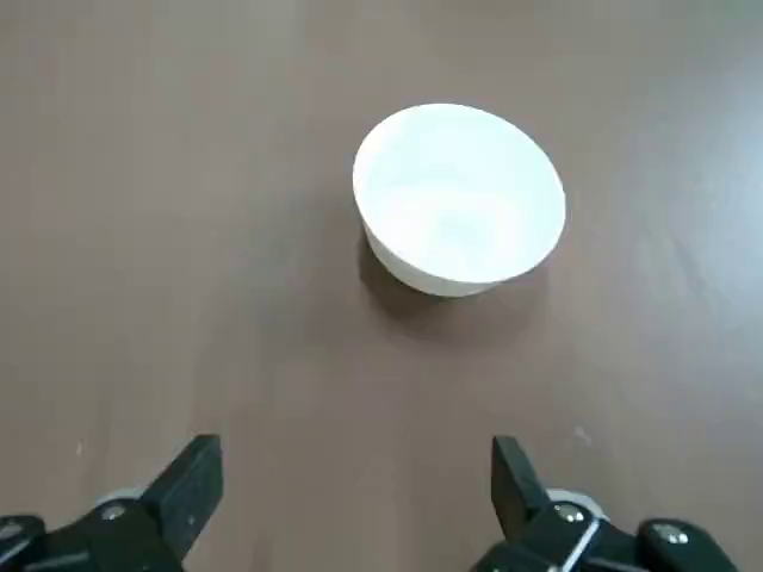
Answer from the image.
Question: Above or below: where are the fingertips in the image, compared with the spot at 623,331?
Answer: below

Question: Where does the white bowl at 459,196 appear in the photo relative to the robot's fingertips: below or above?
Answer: above

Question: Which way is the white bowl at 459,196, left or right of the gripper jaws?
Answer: right

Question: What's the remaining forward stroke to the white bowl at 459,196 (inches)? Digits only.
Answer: 6.2

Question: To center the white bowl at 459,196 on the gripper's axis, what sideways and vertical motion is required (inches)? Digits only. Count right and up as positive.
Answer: [2.2, 3.7]

